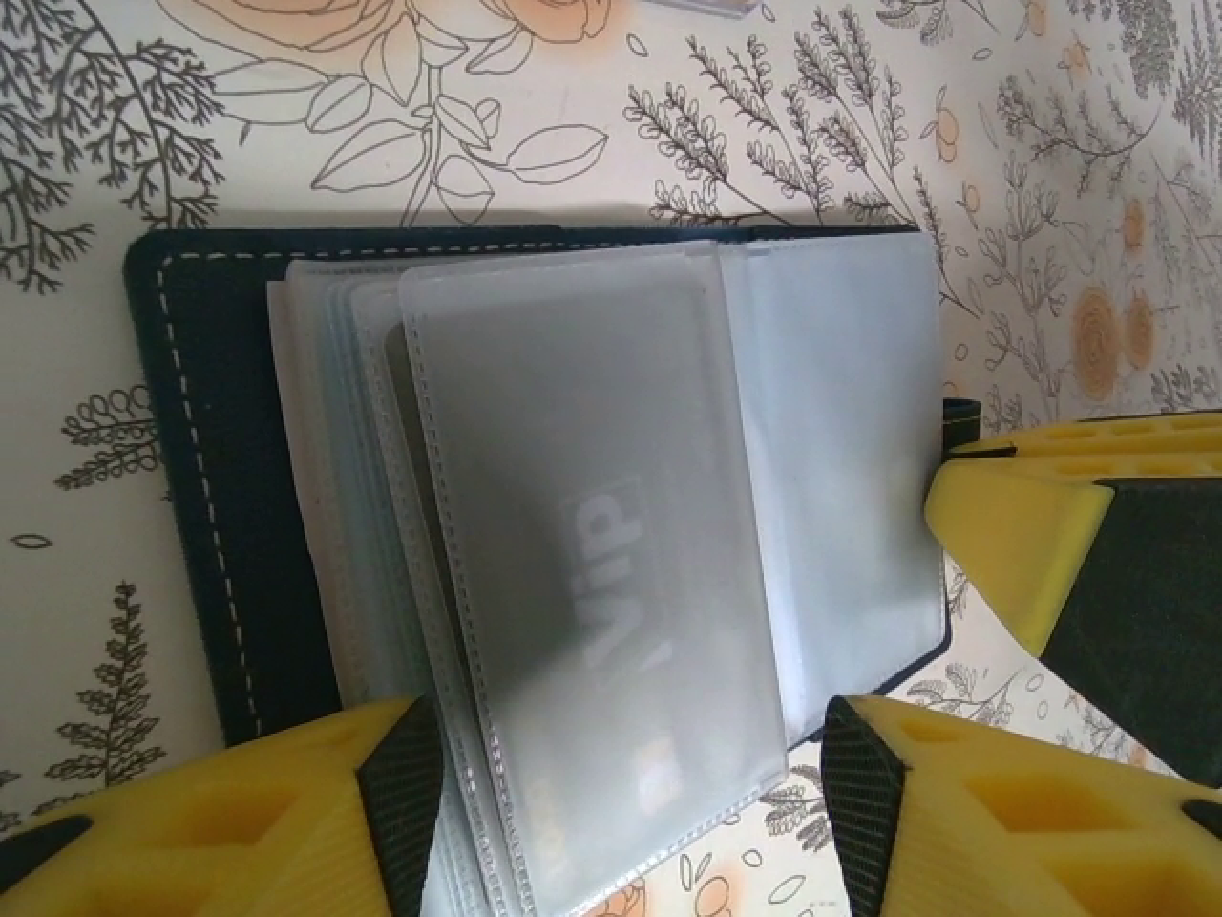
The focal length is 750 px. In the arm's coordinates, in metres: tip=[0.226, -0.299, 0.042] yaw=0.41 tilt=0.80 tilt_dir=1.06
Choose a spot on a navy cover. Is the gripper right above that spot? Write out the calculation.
Navy cover: at (210, 497)
Where the gripper would land: (563, 702)
Error right in the picture ≈ -0.042 m
Error up in the picture ≈ 0.030 m
Picture right, in the arm's axes = (cos(yaw), sin(yaw)) = (cos(0.41), sin(0.41)) = (0.917, 0.399)
Picture up, in the arm's axes = (-sin(yaw), cos(yaw)) = (-0.399, 0.917)
Move = error right · picture right + error up · picture up = -0.042 · (0.917, 0.399) + 0.030 · (-0.399, 0.917) = (-0.050, 0.011) m
Target = tip + move = (0.226, -0.299) + (-0.050, 0.011) = (0.176, -0.288) m
Distance to move = √((-0.050)² + 0.011²) = 0.051 m
Lined up (within 0.02 m)? 0.051 ≥ 0.02, so no
